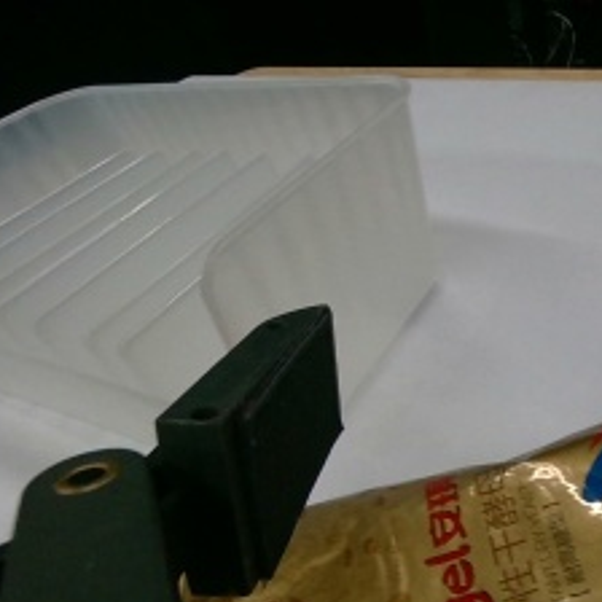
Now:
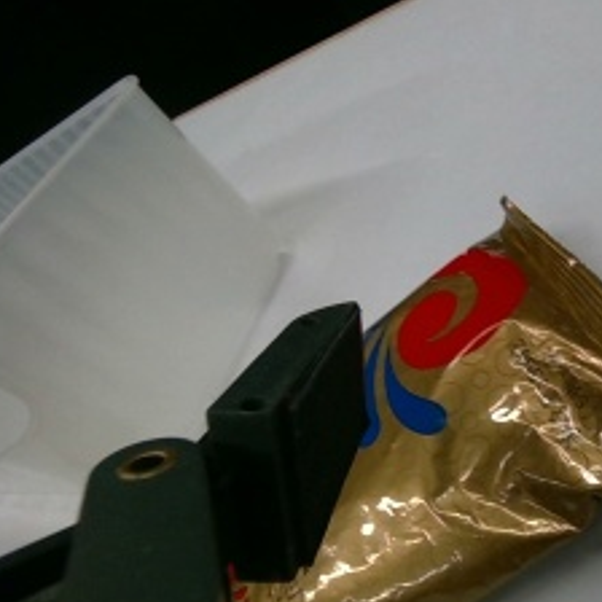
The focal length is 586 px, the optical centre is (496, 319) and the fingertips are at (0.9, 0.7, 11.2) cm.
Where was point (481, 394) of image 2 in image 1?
out of view
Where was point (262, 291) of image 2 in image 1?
[407, 313]
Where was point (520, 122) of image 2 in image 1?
out of view
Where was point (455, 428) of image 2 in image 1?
out of view
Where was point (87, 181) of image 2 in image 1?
[352, 165]
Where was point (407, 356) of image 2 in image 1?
out of view
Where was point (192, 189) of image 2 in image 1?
[405, 195]
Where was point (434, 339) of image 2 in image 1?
out of view
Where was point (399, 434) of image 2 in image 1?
out of view
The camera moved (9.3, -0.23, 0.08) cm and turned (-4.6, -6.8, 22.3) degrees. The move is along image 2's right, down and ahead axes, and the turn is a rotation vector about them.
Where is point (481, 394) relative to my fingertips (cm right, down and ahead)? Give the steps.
Same point in image 1: out of view, so can't triangulate
Estimated depth ~ 10.7 cm
Right of the camera = (x - centre x) * depth / focal length = (481 - 496) * 10.7 / 586 = -0.3 cm
Down from the camera = (y - centre y) * depth / focal length = (394 - 319) * 10.7 / 586 = 1.4 cm
From the fingertips = (right, down, depth) - fingertips = (-0.3, 1.4, 10.7) - (0.9, 0.7, 11.2) = (-1.2, 0.7, -0.5) cm
Between the fingers? yes
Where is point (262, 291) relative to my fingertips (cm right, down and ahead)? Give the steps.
Same point in image 1: (407, 313)
Lens distortion: small
Corrected for the turn = (407, 313) rotated by (4.6, 6.8, -22.3) degrees = (471, 288)
Parallax in x = 471 - 262 = 209 px
Pixels from centre = 471 - 496 = -25 px
Depth = (focal length * move right - pixels from centre * move ahead) / parallax = (586 * 9.3 - (-25) * 0.08) / 209 = (5449.8 - (-2)) / 209 = 5451.8 / 209 = 26.1 cm
Right of the camera = (x - centre x) * depth / focal length = (262 - 496) * 26.1 / 586 = -10.4 cm
Down from the camera = (y - centre y) * depth / focal length = (291 - 319) * 26.1 / 586 = -1.2 cm
From the fingertips = (right, down, depth) - fingertips = (-10.4, -1.2, 26.1) - (0.9, 0.7, 11.2) = (-11.3, -1.9, 14.9) cm
Between the fingers? no
